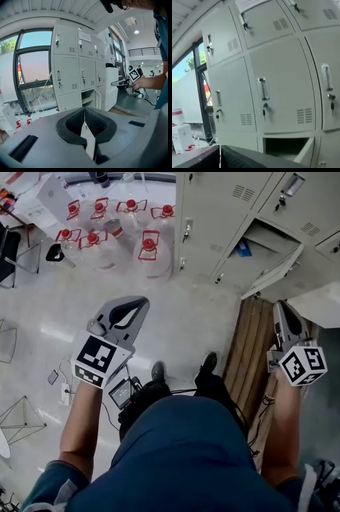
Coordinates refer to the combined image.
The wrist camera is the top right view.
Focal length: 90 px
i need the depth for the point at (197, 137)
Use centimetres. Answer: It's 149.9 centimetres away.
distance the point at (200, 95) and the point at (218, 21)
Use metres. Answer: It's about 1.521 metres.
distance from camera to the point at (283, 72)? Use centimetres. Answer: The depth is 47.8 centimetres.
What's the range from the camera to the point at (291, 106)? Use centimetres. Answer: Its depth is about 45.2 centimetres.
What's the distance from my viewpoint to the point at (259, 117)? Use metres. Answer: Roughly 0.487 metres from the viewpoint.
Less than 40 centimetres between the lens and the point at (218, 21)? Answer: Nope.
